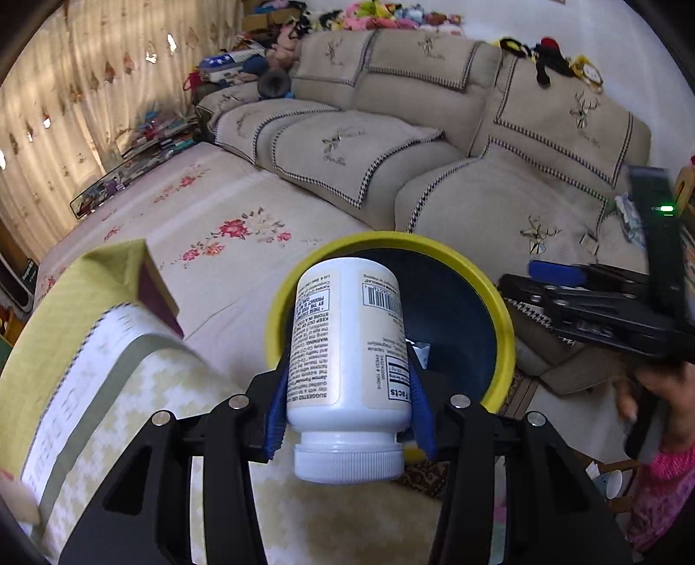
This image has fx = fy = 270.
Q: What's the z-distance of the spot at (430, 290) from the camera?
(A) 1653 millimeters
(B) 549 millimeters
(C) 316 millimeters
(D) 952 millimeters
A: C
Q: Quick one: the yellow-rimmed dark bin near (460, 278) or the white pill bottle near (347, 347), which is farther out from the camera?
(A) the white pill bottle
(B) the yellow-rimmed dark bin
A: B
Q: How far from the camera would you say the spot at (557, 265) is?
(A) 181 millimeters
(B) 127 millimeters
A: A
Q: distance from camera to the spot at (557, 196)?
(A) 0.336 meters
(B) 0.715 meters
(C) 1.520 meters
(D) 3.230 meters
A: B
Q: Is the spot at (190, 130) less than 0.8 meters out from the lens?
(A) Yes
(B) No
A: B
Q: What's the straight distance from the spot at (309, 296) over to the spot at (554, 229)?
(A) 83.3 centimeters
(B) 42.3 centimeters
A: A
